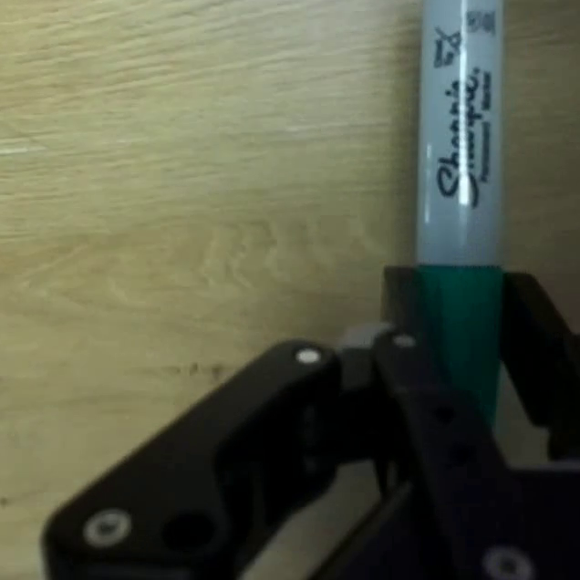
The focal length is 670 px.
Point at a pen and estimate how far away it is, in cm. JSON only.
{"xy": [460, 75], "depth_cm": 16.4}
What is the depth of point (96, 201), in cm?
29.3
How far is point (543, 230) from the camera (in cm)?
28.9
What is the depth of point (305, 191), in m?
0.288
